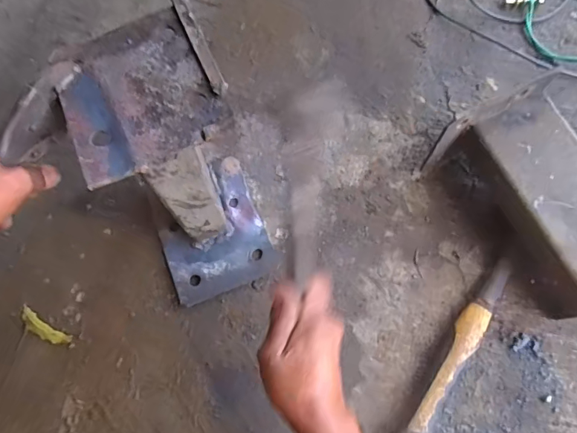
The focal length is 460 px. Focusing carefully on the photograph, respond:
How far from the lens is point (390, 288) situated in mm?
552

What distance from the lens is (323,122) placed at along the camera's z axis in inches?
24.48

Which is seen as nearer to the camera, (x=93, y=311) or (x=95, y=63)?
(x=95, y=63)

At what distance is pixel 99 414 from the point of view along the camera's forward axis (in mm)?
529

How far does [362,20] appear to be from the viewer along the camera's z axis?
0.659 meters

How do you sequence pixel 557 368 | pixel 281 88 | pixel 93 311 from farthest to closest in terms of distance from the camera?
pixel 281 88, pixel 93 311, pixel 557 368

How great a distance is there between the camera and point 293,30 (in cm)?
65.9

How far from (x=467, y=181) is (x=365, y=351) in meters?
0.249

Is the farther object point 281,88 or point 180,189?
point 281,88

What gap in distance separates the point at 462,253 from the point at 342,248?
14.3 centimetres

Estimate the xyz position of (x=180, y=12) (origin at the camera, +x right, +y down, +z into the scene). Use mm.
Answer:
(-95, -178, 408)

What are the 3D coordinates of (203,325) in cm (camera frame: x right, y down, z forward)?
(-10.2, 13.1, 55.5)

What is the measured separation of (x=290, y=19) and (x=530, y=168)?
386 millimetres

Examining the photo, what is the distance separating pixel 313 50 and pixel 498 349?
0.453 meters

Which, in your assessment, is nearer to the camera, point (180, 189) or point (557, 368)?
point (180, 189)

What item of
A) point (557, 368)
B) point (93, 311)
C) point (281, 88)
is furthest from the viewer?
point (281, 88)

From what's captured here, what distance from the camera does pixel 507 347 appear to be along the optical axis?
20.42 inches

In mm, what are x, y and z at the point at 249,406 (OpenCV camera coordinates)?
(-44, 215, 521)

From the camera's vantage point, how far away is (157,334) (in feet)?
1.818

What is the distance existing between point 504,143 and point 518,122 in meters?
0.031

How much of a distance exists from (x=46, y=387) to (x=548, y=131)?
0.635m

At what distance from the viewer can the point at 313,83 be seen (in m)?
0.640

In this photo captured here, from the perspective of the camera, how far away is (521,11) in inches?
25.11
